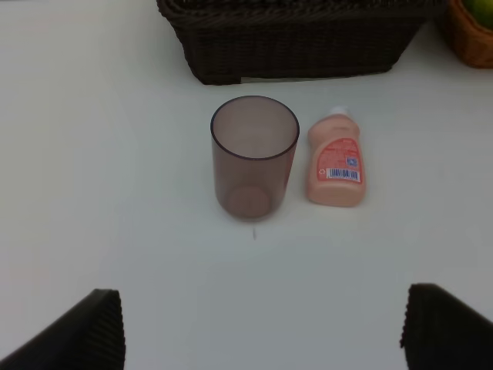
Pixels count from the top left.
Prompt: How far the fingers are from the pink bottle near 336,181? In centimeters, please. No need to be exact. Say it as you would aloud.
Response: thirty centimetres

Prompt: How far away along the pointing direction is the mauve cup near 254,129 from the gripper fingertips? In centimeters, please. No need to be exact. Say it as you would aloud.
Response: twenty-six centimetres

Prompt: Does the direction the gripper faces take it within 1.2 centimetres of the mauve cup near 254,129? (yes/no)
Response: no

